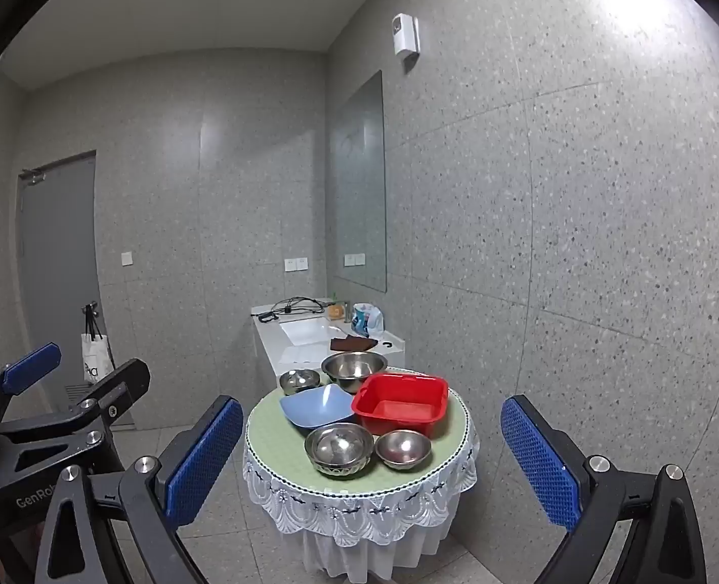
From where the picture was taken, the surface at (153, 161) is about 1.6 metres away.
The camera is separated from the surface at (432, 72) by 1.0 metres.
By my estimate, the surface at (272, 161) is 2.0 metres from the camera.
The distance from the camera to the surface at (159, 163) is 1.7 metres.
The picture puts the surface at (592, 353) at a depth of 0.6 metres.
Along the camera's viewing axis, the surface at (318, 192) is 2.2 metres out.
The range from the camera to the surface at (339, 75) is 1.7 metres.
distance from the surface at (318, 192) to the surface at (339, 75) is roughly 0.9 metres
